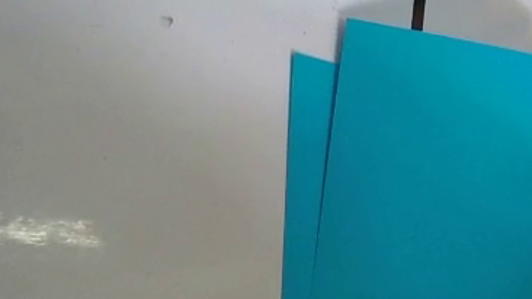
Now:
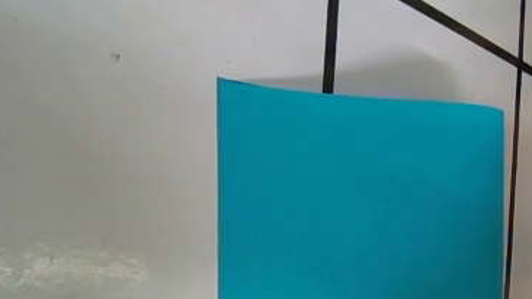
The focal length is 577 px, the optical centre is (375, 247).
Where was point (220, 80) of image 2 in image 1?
[293, 52]
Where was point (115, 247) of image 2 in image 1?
[159, 274]
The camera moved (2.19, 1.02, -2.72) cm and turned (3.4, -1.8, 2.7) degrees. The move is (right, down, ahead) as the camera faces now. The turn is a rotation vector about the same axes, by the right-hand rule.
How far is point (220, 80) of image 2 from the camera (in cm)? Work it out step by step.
Same point in image 1: (293, 52)
Lens distortion: small
Without the rotation = (293, 52) rotated by (-3.4, 1.8, -2.7) degrees = (305, 94)
Shift in x = 305 - 220 = 85 px
Pixels from centre = 305 - 375 = -70 px
Depth = (focal length · move right - pixels from centre · move ahead) / shift = (577 · 2.19 - (-70) · (-2.72)) / 85 = (1263.63 - 190.4) / 85 = 1073.23 / 85 = 12.6 cm
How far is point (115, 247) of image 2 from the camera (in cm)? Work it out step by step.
Same point in image 1: (159, 274)
Lens distortion: small
Without the rotation = (159, 274) rotated by (-3.4, 1.8, -2.7) degrees = (181, 318)
Shift in y = 318 - 247 = 71 px
Pixels from centre = 318 - 247 = 71 px
Depth = (focal length · move down - pixels from centre · move ahead) / shift = (577 · 1.02 - 71 · (-2.72)) / 71 = (588.54 - (-193.12)) / 71 = 781.66 / 71 = 11.0 cm
